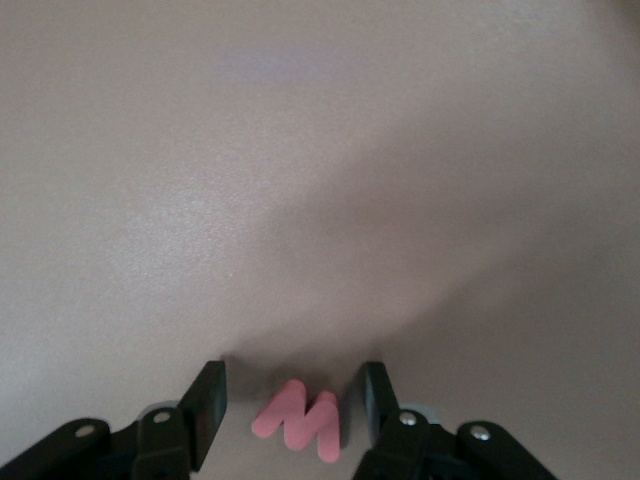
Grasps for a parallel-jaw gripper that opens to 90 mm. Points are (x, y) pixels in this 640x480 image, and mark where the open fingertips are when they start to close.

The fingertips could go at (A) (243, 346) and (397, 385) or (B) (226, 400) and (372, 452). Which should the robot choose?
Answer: B

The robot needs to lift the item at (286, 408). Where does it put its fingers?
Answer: [[270, 479], [332, 342]]

